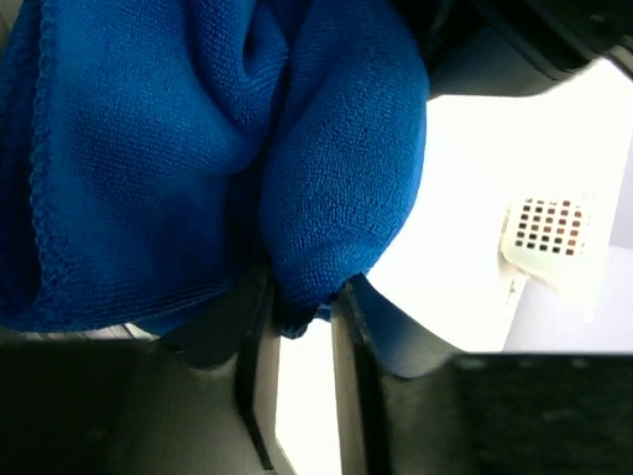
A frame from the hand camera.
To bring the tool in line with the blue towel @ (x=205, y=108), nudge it left.
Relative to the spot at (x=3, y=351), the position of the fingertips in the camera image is higher.
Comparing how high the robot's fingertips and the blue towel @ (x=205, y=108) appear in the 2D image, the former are lower.
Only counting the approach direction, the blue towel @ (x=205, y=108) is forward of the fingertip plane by 1.9 cm.
